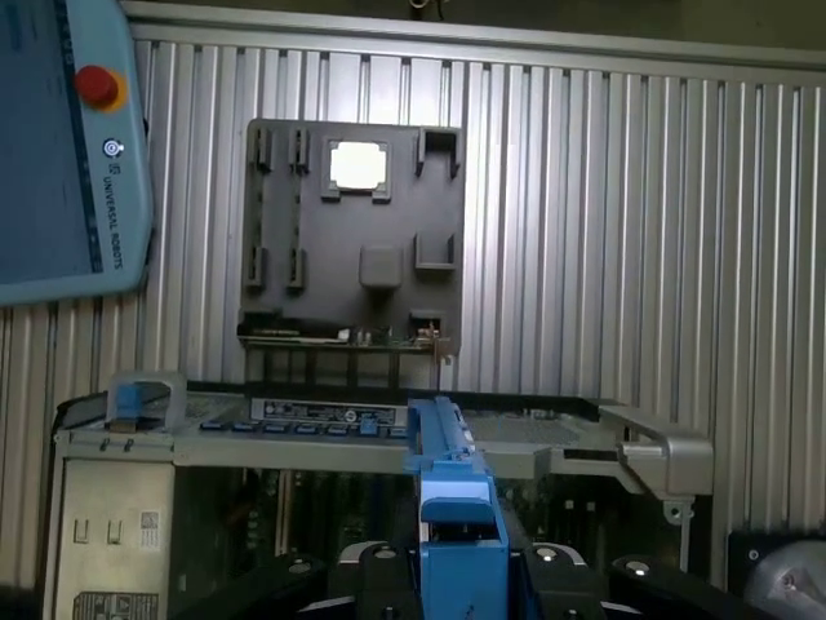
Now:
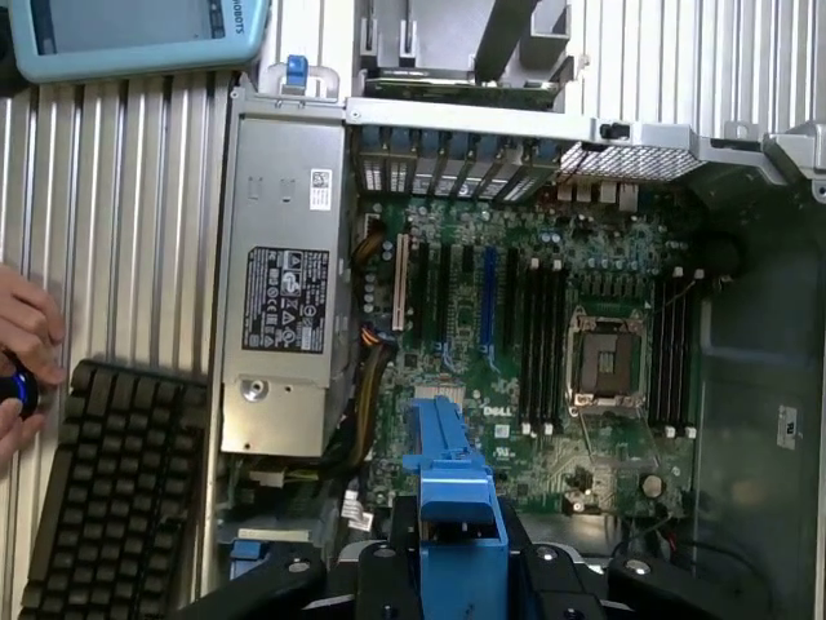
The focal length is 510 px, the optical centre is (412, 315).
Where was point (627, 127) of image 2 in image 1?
hidden
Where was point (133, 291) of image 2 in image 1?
[21, 513]
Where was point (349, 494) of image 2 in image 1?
out of view
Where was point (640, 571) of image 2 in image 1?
on the gripper
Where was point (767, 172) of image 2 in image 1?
[623, 482]
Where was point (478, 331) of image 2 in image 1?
hidden
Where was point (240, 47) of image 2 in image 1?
[119, 282]
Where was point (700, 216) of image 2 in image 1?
hidden
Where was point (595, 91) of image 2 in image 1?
[493, 303]
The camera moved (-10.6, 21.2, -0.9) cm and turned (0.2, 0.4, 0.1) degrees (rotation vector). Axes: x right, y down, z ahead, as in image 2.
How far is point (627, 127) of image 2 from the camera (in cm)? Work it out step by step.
In image 1: hidden, so can't triangulate
Depth by eye ≈ 32.7 cm
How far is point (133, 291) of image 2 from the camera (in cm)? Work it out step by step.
In image 1: (21, 513)
Lens distortion: small
Without the rotation = (21, 513) rotated by (-0.2, -0.4, -0.1) degrees = (15, 517)
Shift in y = 517 − 291 = 226 px
Pixels from centre = 517 − 315 = 202 px
Depth = (focal length × move down − pixels from centre × move ahead) / shift = (510 × 21.2 − 202 × (-0.9)) / 226 = (10812 − (-181.8)) / 226 = 10993.8 / 226 = 48.6 cm
